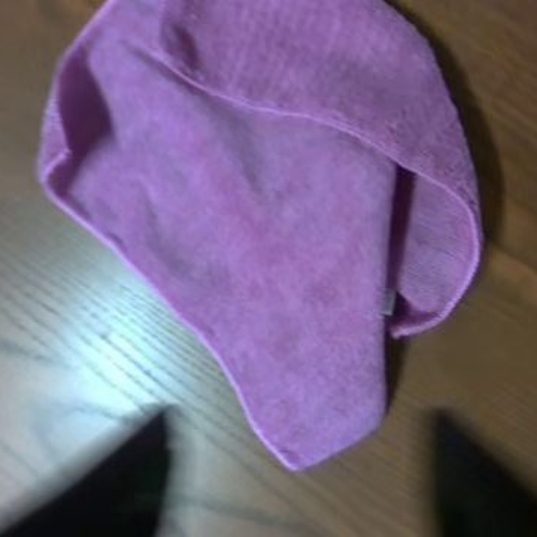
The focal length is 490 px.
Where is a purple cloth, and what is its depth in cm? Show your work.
Location: (257, 158)
Edges: (155, 289), (430, 50)
Span in pixels = sqrt((430 - 155)^2 + (289 - 50)^2) = 364 px
Actual span ≈ 20.6 cm
Depth = focal length * actual span / span in pixels = 490 * 20.6 / 364 = 27.7 cm
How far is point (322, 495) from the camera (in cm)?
29.5
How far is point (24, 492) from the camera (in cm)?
32.0
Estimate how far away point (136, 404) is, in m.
0.305
